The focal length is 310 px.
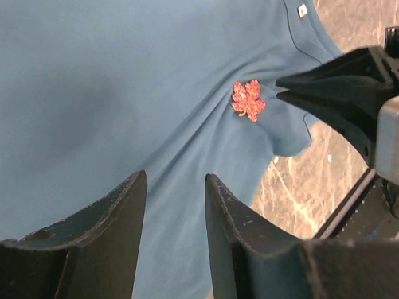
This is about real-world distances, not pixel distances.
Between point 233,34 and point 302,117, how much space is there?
133 millimetres

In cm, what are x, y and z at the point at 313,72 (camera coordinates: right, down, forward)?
(10.0, -6.8, 27.5)

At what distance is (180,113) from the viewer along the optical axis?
0.955ft

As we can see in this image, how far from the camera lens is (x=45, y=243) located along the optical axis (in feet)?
0.211

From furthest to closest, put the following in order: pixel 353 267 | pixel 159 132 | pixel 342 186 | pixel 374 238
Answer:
pixel 374 238
pixel 342 186
pixel 159 132
pixel 353 267

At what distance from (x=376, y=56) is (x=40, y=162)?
260 mm

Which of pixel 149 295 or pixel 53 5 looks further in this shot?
pixel 149 295

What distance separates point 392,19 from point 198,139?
0.422 m

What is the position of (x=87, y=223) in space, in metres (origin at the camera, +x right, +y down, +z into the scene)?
(-0.030, 0.020, 0.084)

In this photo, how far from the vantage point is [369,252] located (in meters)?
0.034

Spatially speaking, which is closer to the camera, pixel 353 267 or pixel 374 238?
pixel 353 267

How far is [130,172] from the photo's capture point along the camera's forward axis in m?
0.266

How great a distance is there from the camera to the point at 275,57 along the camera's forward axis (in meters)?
0.354

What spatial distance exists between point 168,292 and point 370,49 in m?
0.276

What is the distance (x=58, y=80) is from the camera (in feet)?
0.747

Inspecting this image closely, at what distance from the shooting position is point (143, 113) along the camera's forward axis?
0.269 metres

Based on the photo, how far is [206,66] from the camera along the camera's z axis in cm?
30.4
